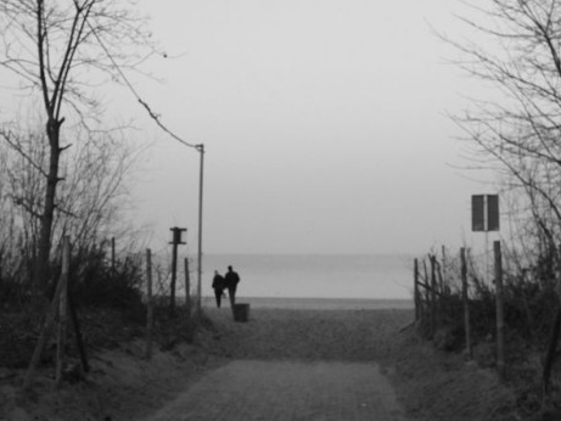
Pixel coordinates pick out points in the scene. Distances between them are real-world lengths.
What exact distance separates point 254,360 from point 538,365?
9.89 meters

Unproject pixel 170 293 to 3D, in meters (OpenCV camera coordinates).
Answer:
(-2.60, 1.98, 25.48)

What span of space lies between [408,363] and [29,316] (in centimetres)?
793

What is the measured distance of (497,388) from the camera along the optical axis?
46.5 feet

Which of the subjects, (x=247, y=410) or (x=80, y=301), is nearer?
(x=247, y=410)

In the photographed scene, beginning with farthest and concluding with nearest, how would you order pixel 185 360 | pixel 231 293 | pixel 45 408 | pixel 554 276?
pixel 231 293 → pixel 185 360 → pixel 554 276 → pixel 45 408

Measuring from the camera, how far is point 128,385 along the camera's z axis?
643 inches

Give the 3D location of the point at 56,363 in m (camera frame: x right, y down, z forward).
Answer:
(-2.93, 2.00, 14.05)

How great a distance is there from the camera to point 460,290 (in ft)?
76.3

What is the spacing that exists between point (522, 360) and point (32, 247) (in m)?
9.86

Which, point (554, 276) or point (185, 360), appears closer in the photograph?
point (554, 276)

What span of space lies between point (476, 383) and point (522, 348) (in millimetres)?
2231

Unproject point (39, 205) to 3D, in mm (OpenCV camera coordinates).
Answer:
(-5037, -115, 22458)

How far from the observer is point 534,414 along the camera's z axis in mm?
11520

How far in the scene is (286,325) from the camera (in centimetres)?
2976

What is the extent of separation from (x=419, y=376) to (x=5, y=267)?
784 centimetres

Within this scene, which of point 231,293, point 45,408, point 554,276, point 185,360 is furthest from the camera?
point 231,293

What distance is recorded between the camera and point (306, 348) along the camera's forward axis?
25.6 m

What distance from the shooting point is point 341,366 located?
2243 cm

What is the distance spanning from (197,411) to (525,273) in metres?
7.24

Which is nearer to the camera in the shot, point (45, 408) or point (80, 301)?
point (45, 408)

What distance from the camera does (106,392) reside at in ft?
49.9

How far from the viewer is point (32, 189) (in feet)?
75.4
